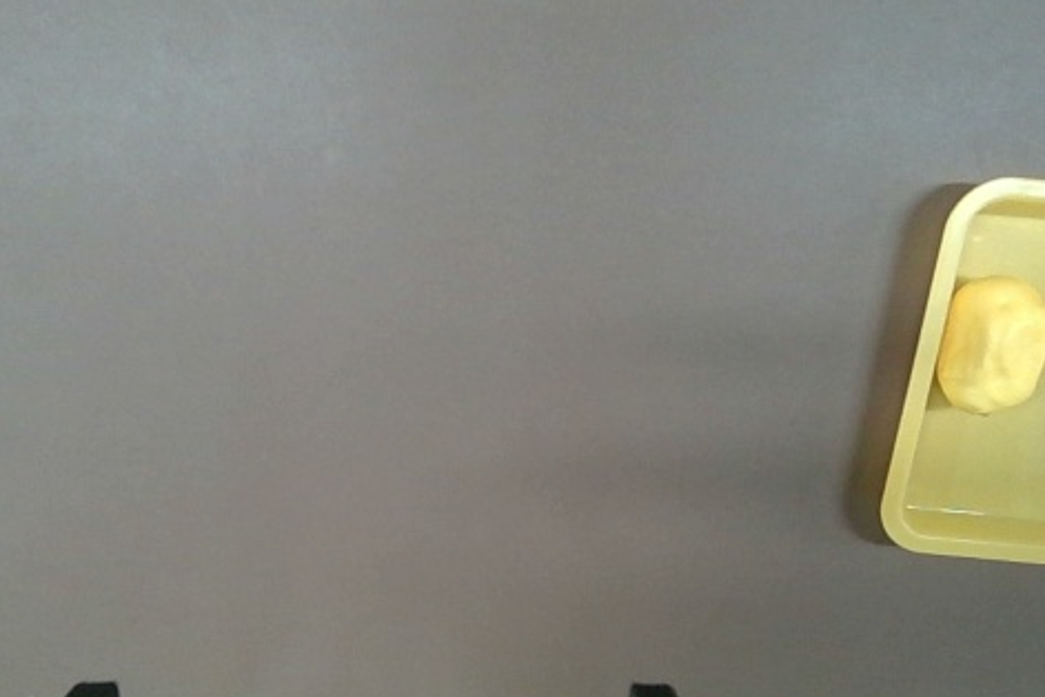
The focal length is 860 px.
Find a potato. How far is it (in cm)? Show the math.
Location: (997, 342)
Opposite edges: (978, 413), (1011, 279)
Size in pixels = √((1011 - 978)² + (413 - 279)²) = 138 px
Actual size ≈ 9.0 cm
Depth = focal length · actual size / size in pixels = 860 · 9.0 / 138 = 56.1 cm
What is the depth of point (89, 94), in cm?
59.5
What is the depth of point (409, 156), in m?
0.591
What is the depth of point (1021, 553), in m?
0.615
